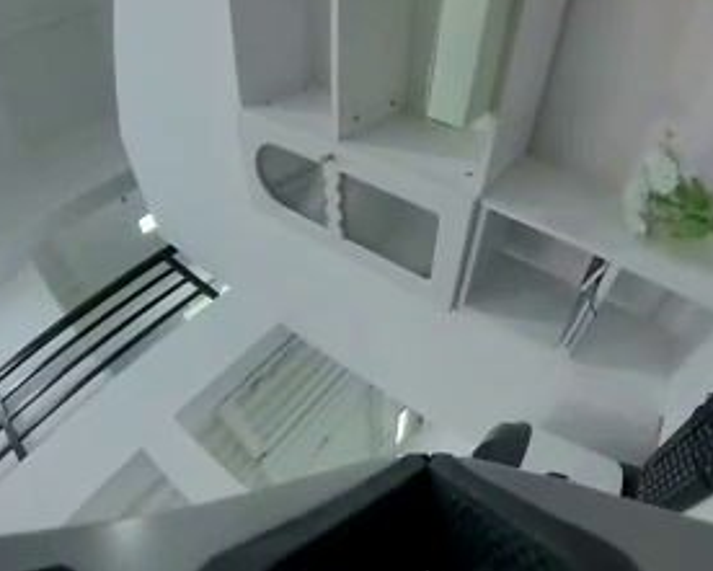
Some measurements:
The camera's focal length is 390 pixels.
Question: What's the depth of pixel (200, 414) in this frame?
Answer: 6.8 feet

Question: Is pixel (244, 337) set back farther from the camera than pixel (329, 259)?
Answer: Yes

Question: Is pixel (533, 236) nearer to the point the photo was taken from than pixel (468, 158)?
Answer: No

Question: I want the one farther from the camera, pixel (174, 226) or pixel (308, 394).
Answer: Pixel (308, 394)

